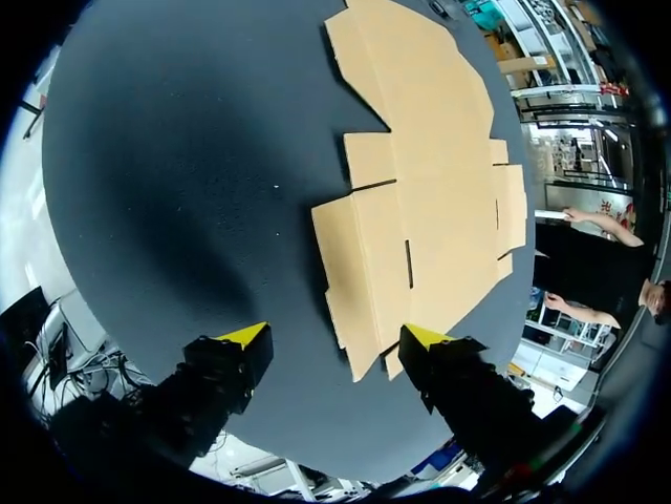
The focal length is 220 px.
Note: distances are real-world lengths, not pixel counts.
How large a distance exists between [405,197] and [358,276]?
72 millimetres

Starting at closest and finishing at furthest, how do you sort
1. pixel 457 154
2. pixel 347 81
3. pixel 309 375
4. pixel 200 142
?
pixel 200 142 < pixel 347 81 < pixel 309 375 < pixel 457 154

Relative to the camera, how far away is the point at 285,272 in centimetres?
13.2

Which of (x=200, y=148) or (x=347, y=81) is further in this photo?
(x=347, y=81)

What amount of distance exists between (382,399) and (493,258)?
0.785 ft

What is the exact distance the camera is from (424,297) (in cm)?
19.4

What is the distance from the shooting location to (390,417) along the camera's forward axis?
0.219 meters

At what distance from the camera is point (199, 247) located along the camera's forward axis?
10.6 cm

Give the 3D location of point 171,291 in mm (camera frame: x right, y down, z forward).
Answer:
(-97, 26, 100)

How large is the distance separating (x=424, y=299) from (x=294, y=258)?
0.132 meters

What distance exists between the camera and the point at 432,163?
17.4cm

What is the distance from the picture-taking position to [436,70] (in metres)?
0.166

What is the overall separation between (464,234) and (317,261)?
169 millimetres

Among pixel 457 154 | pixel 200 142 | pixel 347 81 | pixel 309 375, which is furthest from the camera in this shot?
pixel 457 154

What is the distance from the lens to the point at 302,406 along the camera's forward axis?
153mm

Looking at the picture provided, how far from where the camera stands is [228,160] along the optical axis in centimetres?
10.6

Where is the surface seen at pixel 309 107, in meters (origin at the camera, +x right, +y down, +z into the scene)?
(-0.018, -0.089, 0.121)

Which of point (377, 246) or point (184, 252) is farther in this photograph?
point (377, 246)

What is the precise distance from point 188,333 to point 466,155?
0.294 metres

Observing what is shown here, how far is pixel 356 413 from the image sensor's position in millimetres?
187

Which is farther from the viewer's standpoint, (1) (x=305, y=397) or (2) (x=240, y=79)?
(1) (x=305, y=397)

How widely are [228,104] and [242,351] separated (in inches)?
5.08

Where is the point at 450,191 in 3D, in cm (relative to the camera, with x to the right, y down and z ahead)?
(10.9, -5.3, 19.0)
